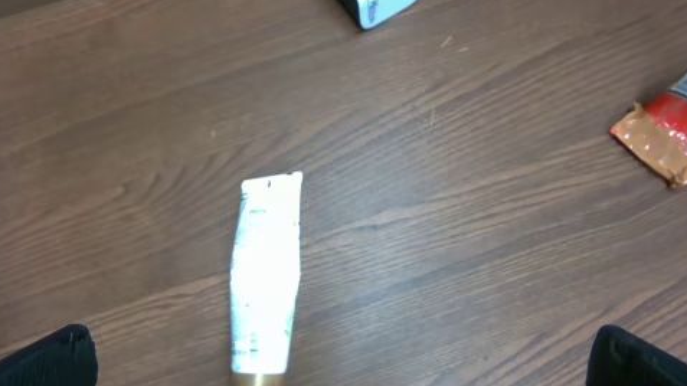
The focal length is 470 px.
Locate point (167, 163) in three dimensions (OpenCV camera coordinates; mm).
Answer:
(-191, -32, 504)

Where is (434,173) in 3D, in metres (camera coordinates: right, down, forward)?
(0.097, -0.021, 0.503)

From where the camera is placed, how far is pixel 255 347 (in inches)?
16.24

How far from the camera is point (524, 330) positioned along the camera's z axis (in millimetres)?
461

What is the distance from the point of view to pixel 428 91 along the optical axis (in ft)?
1.737

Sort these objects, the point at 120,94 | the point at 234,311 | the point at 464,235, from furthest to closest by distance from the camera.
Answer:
the point at 120,94 → the point at 464,235 → the point at 234,311

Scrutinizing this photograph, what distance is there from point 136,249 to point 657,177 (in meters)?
0.557

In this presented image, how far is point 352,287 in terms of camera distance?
471 millimetres

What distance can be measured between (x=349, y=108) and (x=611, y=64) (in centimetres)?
30.9

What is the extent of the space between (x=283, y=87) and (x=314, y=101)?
4.0 cm

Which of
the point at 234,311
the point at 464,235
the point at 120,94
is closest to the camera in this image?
the point at 234,311

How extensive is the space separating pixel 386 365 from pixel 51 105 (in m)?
0.464

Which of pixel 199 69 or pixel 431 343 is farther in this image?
pixel 199 69

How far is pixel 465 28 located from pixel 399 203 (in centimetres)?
23.1

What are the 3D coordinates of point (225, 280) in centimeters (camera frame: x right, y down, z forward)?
(-11.9, 8.8, 47.1)

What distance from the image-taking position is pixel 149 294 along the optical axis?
0.467m

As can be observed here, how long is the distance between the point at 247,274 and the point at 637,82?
0.482 meters

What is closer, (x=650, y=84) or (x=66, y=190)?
(x=66, y=190)

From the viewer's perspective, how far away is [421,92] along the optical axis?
0.529m

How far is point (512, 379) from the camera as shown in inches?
17.69

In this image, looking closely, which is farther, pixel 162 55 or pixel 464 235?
pixel 162 55

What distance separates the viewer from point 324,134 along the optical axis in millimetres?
514

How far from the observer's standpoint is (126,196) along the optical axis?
1.619ft
